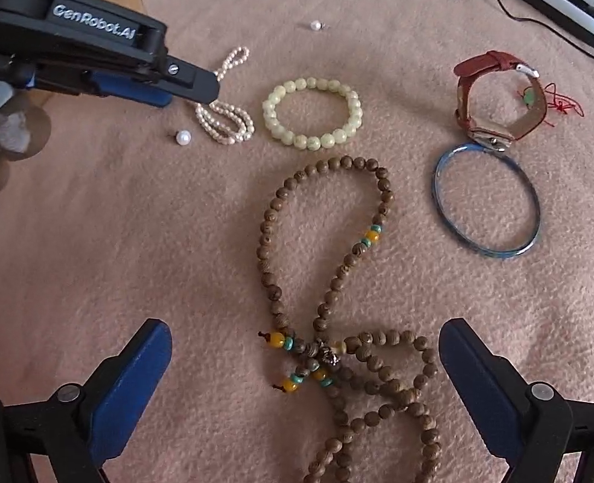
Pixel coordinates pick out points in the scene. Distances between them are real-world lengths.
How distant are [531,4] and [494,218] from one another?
0.346 metres

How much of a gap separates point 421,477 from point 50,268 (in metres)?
0.217

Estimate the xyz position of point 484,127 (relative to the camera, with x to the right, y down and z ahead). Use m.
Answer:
(0.111, -0.067, 0.169)

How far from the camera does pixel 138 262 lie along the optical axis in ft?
0.520

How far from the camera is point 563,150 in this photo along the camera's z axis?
17.1 centimetres

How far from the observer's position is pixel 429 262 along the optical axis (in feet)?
0.492

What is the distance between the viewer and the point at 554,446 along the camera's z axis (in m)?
0.045

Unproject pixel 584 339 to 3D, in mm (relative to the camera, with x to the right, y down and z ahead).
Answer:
(153, 55, 125)

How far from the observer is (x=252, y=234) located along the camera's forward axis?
16.1 cm

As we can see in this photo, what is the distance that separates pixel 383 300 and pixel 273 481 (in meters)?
0.095

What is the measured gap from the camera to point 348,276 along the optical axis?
150 millimetres

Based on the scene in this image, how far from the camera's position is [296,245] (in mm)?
157

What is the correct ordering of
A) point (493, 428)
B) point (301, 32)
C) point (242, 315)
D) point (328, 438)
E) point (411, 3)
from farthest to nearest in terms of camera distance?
point (411, 3)
point (301, 32)
point (242, 315)
point (328, 438)
point (493, 428)

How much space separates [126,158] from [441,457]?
0.233 metres

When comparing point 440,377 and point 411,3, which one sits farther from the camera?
point 411,3

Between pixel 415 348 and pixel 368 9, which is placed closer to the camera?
pixel 415 348

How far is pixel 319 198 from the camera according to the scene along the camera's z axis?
16.6 centimetres
